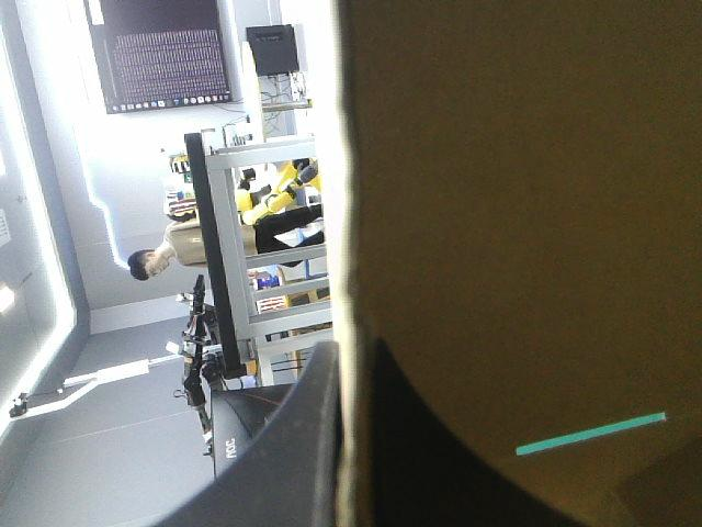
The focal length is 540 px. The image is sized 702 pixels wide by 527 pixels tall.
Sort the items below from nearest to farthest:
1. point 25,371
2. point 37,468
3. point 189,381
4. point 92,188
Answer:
point 189,381 < point 37,468 < point 25,371 < point 92,188

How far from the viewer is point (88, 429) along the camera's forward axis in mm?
3715

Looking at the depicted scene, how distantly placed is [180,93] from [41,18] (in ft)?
3.748

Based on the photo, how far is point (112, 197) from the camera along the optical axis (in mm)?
4688

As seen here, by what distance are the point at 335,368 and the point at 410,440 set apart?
2.7 cm

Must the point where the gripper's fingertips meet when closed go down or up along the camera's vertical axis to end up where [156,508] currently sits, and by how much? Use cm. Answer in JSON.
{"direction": "down", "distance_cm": 150.8}

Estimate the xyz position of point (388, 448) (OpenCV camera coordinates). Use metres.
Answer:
(0.006, 0.029, 0.075)

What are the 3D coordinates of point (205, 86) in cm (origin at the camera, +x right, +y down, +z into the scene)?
(-122.2, -130.5, 472.1)

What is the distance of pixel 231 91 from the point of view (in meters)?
4.790

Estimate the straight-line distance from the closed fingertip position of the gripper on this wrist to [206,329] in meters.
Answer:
1.862

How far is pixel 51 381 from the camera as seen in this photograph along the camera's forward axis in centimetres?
418.2

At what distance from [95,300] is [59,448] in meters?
1.534

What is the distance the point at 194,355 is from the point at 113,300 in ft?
11.248

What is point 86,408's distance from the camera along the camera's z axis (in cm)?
389.9

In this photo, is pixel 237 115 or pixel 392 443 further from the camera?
pixel 237 115

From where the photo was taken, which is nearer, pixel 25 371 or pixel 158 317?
pixel 25 371

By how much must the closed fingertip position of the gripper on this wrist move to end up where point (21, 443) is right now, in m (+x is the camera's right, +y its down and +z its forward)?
(-2.116, 1.311, 3.443)

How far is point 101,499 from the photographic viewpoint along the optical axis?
125.64 inches

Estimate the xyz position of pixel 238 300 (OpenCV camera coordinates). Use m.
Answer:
(-0.341, 0.201, 1.709)

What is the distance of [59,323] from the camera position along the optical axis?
4417 millimetres

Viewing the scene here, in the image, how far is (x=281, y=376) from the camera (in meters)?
2.020

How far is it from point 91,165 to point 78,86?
2.100 ft

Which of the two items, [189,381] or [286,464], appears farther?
[189,381]

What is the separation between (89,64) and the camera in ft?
14.569

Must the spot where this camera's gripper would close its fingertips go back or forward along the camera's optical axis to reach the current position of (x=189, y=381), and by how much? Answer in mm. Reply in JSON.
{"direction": "forward", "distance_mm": 1682}

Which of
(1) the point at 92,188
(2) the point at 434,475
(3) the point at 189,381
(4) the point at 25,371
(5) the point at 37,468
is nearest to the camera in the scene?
(2) the point at 434,475

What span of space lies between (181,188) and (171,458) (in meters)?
1.722
